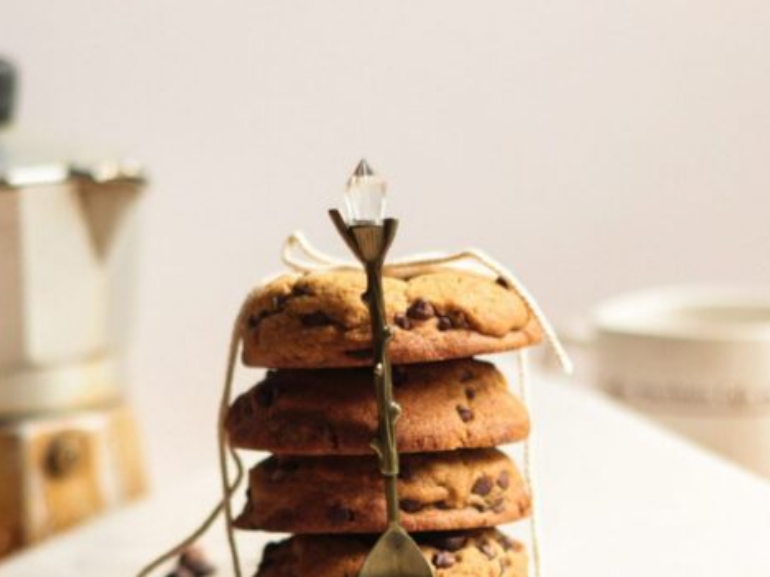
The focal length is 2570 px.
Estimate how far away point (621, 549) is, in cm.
74.3
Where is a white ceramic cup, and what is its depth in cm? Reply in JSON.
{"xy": [726, 370], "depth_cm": 89.9}
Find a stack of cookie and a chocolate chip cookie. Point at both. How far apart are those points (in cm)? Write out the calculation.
Stack of cookie: at (346, 464), depth: about 66.5 cm
Chocolate chip cookie: at (354, 410), depth: about 65.3 cm
Gap in the image plane: about 1.4 cm
Depth gap = 66.5 - 65.3 = 1.2 cm
Total distance = sqrt(gap in the image plane^2 + depth gap^2) = sqrt(1.4^2 + 1.2^2) = 1.8 cm
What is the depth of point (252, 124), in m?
1.020
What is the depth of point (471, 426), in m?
0.659
